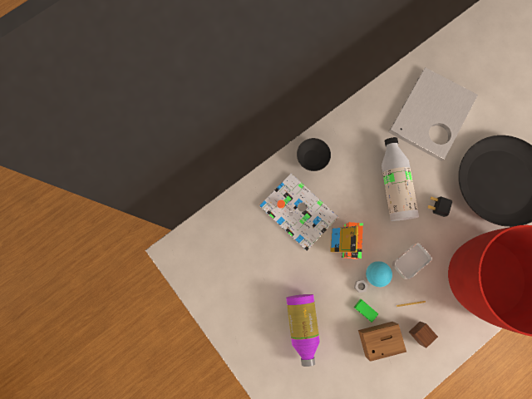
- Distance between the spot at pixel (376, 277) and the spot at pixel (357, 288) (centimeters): 5.9
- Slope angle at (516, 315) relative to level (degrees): 78
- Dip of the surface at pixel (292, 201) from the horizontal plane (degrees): 0
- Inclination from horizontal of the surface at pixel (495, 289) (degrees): 0
